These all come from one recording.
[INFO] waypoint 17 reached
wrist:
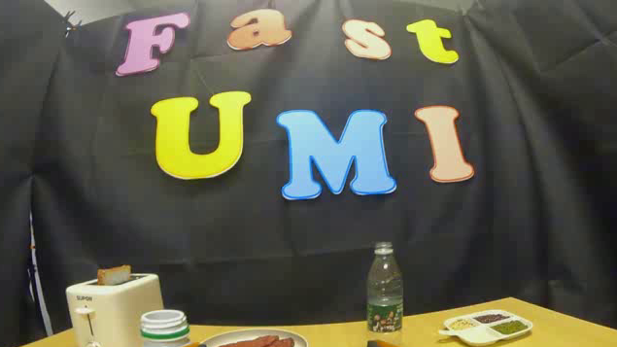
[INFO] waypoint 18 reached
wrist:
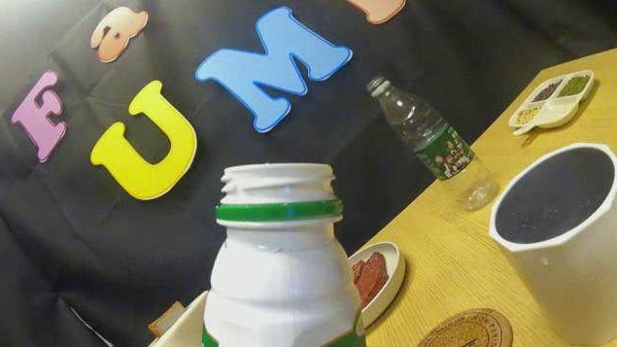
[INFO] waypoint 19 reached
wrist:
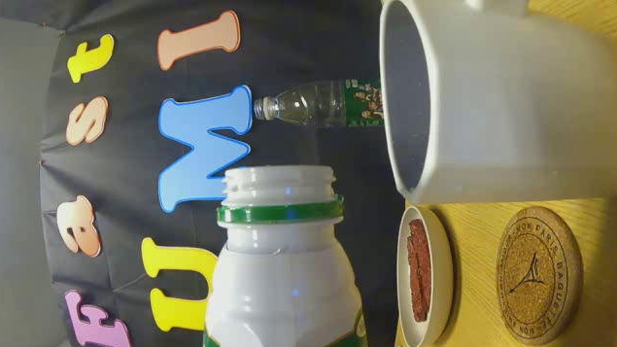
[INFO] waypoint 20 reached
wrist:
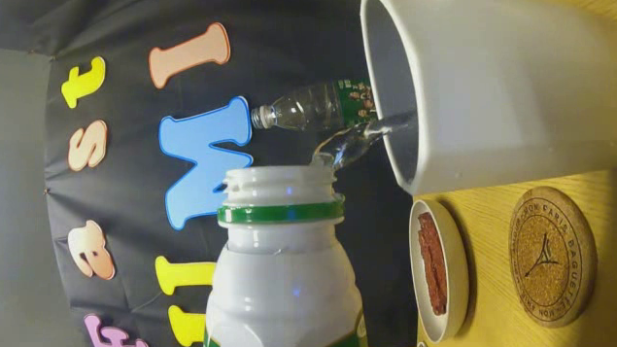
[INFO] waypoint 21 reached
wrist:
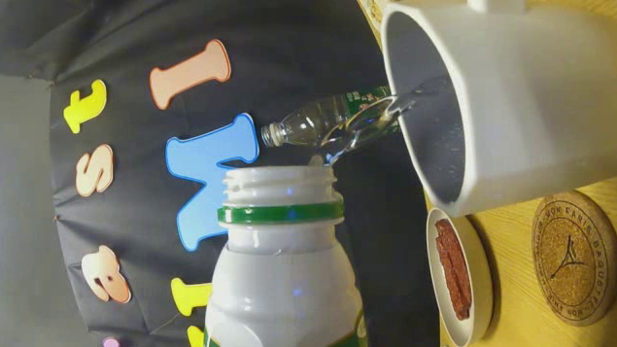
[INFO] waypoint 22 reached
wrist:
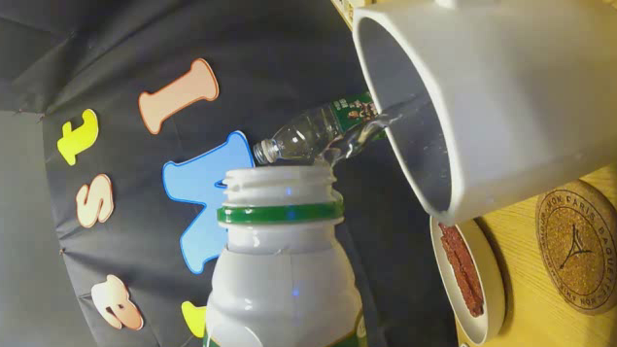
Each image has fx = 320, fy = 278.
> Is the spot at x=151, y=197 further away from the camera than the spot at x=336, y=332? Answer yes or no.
yes
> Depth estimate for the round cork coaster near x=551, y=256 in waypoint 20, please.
I'd say 114 millimetres.
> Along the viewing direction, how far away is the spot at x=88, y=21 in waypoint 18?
It's roughly 809 millimetres from the lens.
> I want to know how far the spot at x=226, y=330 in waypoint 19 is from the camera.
It's roughly 79 millimetres from the lens.
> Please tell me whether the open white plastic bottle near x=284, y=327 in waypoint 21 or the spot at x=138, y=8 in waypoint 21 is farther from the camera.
That's the spot at x=138, y=8 in waypoint 21.
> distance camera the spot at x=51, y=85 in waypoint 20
It's about 965 millimetres away.
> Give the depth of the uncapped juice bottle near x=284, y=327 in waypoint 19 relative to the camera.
76 millimetres from the camera.
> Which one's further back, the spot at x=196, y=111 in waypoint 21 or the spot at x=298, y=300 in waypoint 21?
Farther: the spot at x=196, y=111 in waypoint 21
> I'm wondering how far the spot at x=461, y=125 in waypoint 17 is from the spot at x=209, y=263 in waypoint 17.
I'd say 914 millimetres.
